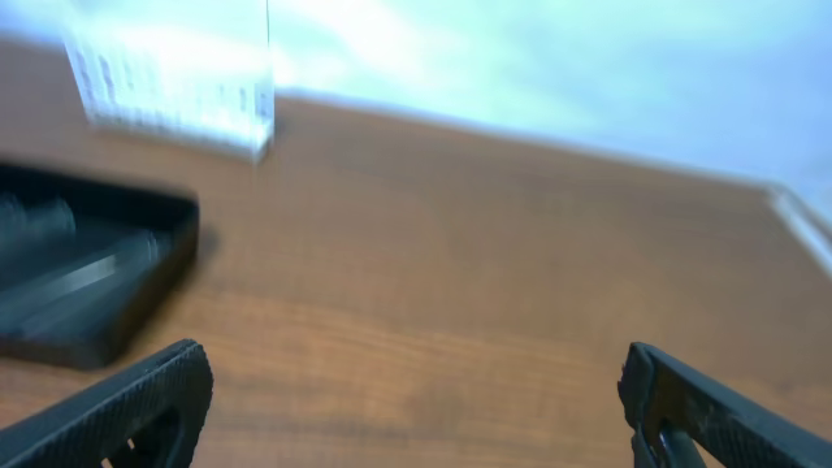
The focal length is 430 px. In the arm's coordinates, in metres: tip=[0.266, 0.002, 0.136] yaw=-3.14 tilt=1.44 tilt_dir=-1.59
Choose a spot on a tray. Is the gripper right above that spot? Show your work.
Tray: at (81, 289)
Where the gripper would land: below the image
Error right in the image ~ -0.199 m
Error up in the image ~ 0.136 m
Image right, in the arm's axes = (cos(yaw), sin(yaw)) = (cos(-3.14), sin(-3.14)) = (-1.000, -0.002)
Image up, in the arm's axes = (-sin(yaw), cos(yaw)) = (0.002, -1.000)
Move = error right * image right + error up * image up = -0.199 * (-1.000, -0.002) + 0.136 * (0.002, -1.000) = (0.199, -0.136) m
New position = tip + move = (0.266, 0.002) + (0.199, -0.136) = (0.465, -0.134) m
Length of the move = sqrt(0.199**2 + (-0.136)**2) = 0.241 m
Lined up (within 0.02 m)? 0.241 >= 0.02, so no
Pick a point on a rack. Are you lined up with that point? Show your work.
Rack: at (172, 81)
Where the gripper would land: below the image
Error right in the image ~ -0.229 m
Error up in the image ~ 0.344 m
Image right, in the arm's axes = (cos(yaw), sin(yaw)) = (cos(-3.14), sin(-3.14)) = (-1.000, -0.002)
Image up, in the arm's axes = (-sin(yaw), cos(yaw)) = (0.002, -1.000)
Move = error right * image right + error up * image up = -0.229 * (-1.000, -0.002) + 0.344 * (0.002, -1.000) = (0.230, -0.344) m
New position = tip + move = (0.266, 0.002) + (0.230, -0.344) = (0.496, -0.342) m
Length of the move = sqrt(0.230**2 + (-0.344)**2) = 0.414 m
Lined up (within 0.02 m)? 0.414 >= 0.02, so no
